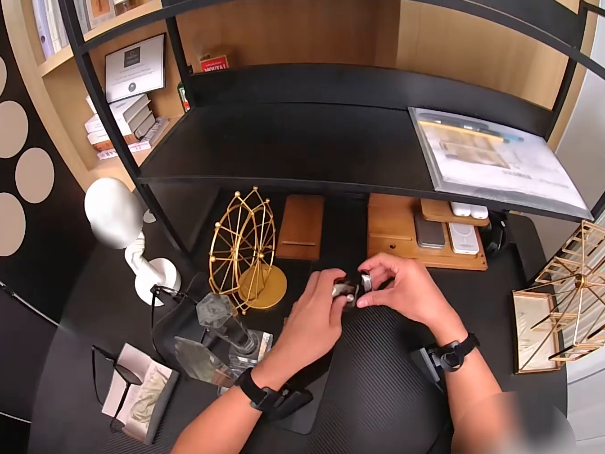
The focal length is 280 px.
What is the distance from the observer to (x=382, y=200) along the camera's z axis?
24.47 inches

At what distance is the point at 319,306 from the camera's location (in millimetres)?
349

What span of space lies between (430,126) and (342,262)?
12.05 inches

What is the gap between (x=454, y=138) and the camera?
0.388 m

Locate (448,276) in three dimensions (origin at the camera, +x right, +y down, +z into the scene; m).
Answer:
(0.317, 0.104, 0.534)

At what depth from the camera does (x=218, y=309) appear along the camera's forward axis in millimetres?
293

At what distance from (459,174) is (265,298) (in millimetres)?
384

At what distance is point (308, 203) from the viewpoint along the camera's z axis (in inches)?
25.32

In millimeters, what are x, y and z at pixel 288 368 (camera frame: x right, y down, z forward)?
(-18, 176, 311)

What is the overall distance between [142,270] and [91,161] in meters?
0.671

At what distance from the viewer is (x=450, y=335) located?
0.315 metres

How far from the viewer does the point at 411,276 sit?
35.2cm

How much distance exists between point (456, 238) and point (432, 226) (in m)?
0.062

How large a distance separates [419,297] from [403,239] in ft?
0.760

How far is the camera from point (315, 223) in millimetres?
602

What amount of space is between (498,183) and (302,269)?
1.268ft

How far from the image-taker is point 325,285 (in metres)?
0.368

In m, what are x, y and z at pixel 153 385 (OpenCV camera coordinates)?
(-0.277, 0.286, 0.389)
